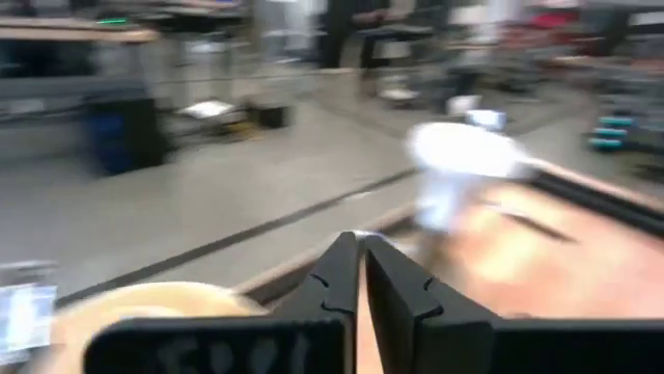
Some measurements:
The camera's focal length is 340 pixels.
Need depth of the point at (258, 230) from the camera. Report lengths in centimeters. 179.6cm
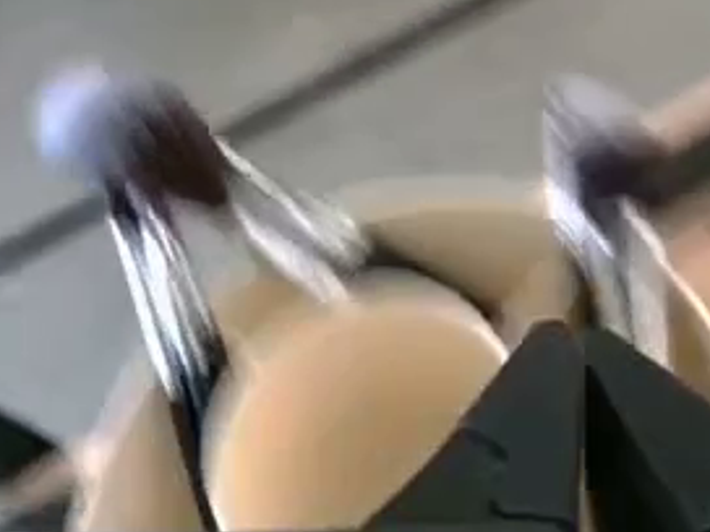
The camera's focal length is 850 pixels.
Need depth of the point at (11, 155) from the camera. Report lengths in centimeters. 180.2cm
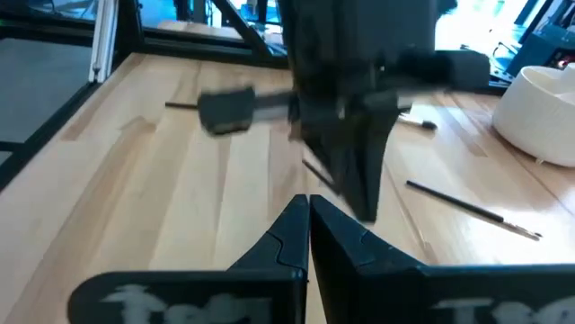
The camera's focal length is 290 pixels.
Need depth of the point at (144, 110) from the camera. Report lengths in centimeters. 36.7cm
